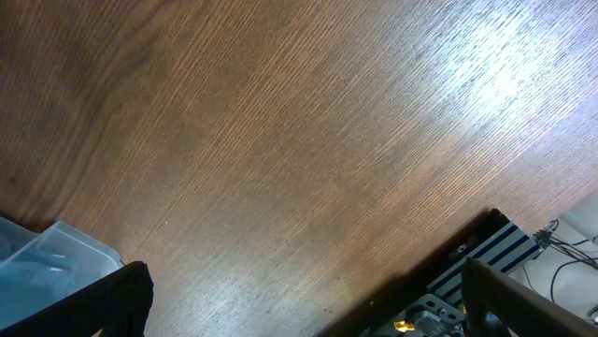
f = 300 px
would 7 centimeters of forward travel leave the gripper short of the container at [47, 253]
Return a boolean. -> true
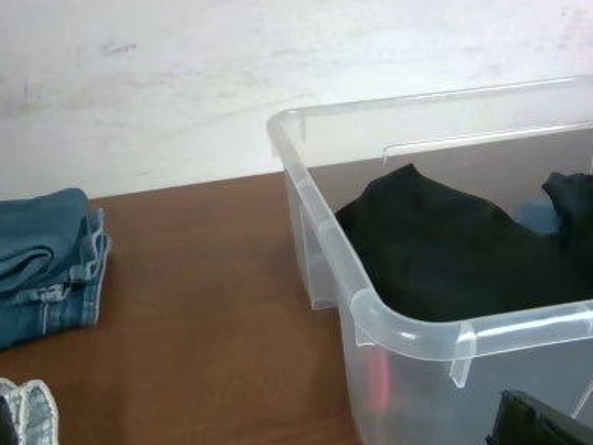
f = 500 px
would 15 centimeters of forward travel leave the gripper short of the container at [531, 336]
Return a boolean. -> false
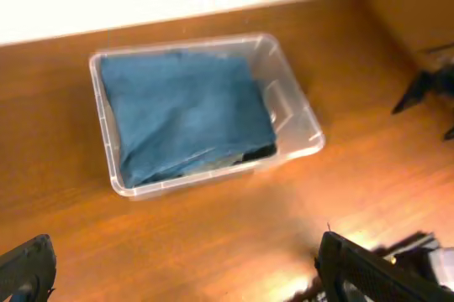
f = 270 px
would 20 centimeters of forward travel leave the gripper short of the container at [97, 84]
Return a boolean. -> true
